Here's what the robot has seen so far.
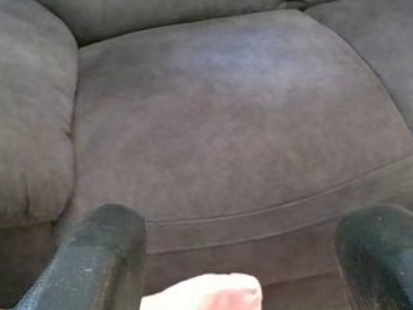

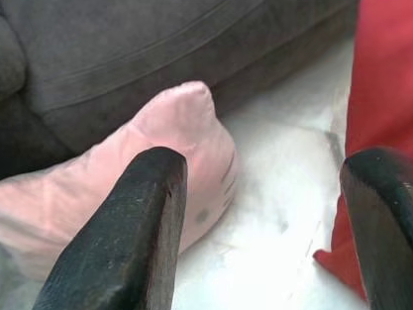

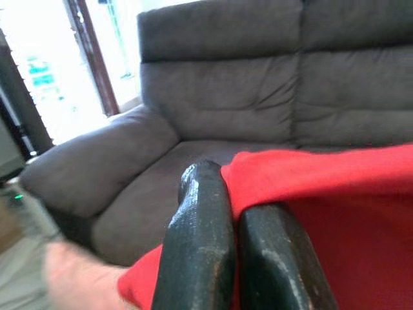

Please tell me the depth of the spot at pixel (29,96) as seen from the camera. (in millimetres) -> 1188 mm
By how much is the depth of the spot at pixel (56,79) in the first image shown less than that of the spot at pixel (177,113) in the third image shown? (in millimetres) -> 283 mm
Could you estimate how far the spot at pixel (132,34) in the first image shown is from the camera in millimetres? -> 886 mm
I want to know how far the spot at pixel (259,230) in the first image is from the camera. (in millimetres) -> 595 mm
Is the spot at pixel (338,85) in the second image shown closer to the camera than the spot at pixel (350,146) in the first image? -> No
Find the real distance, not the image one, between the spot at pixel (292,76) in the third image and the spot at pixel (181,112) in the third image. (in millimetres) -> 402 mm
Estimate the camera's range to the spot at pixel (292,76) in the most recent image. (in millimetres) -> 850 mm
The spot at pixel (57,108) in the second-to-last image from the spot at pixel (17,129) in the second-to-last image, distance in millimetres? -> 58 mm
